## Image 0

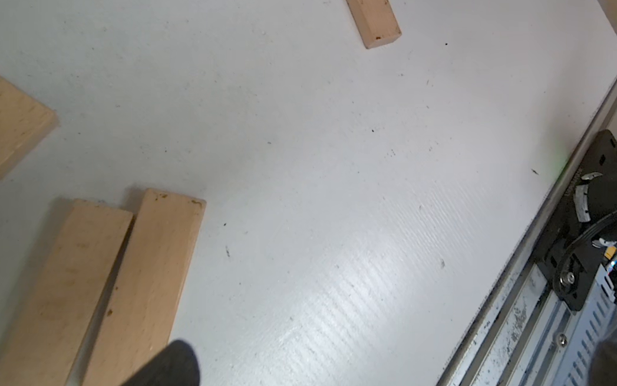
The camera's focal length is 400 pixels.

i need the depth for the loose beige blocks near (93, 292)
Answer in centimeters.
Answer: 20.9
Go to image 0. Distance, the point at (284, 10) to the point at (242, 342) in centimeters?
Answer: 19.6
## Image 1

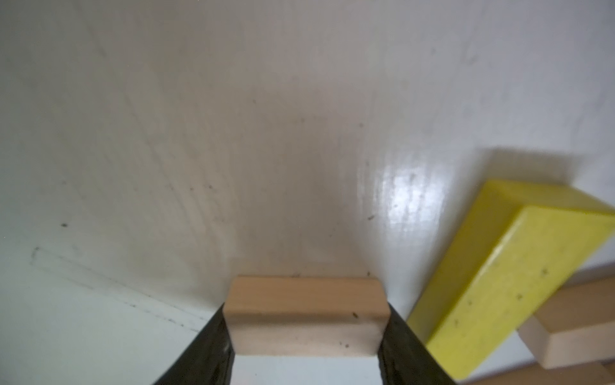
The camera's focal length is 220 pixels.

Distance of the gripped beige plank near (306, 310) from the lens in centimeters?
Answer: 7.5
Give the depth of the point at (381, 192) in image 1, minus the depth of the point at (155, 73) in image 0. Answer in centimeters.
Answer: -17.2
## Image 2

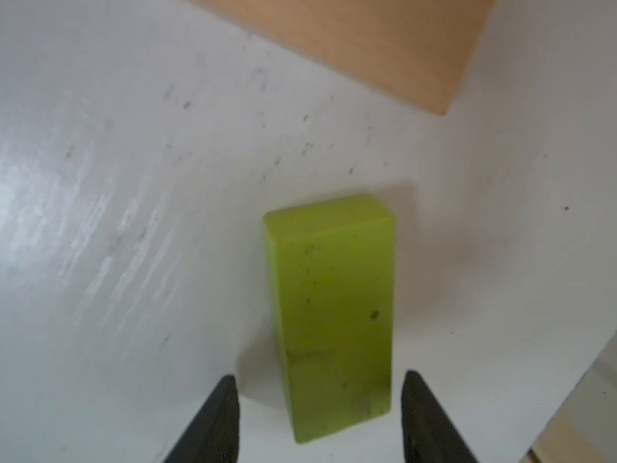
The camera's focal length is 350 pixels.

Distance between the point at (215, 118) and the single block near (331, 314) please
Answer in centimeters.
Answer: 5.0
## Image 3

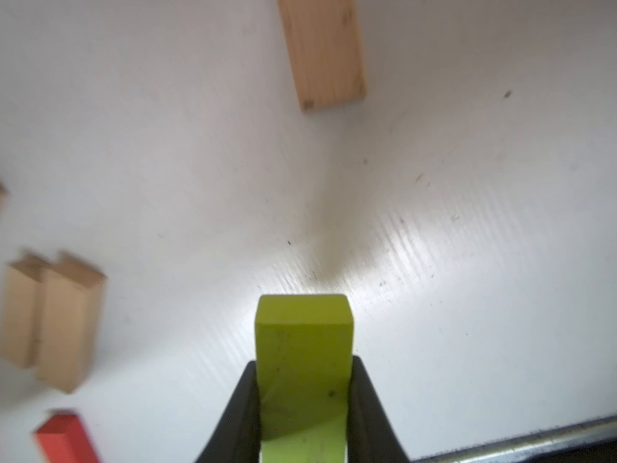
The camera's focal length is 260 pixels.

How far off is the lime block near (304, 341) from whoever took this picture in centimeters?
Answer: 7.6
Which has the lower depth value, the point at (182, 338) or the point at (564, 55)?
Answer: point at (564, 55)
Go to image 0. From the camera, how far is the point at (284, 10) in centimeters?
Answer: 27.0
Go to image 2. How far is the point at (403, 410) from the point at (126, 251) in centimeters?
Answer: 7.7
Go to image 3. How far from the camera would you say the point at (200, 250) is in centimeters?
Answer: 14.6
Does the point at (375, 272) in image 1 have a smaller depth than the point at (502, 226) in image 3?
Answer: Yes.
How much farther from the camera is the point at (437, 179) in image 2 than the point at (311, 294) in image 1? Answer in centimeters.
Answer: 2.2
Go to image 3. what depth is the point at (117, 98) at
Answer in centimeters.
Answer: 12.8
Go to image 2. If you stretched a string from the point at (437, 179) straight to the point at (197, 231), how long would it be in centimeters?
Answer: 6.8
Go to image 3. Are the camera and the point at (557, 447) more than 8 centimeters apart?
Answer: Yes.
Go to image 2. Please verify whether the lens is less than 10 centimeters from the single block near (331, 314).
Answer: Yes.
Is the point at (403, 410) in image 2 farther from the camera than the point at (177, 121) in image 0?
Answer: No.
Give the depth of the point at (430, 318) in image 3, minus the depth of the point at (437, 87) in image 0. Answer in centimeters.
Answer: -16.4
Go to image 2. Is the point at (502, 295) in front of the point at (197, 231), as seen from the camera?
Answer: No.
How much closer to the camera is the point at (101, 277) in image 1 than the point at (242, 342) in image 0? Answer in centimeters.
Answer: 15.4
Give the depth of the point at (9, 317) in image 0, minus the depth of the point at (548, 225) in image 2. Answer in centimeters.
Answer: 8.3
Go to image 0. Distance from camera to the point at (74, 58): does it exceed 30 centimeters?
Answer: No.
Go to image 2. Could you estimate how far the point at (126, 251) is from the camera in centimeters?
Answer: 8.1
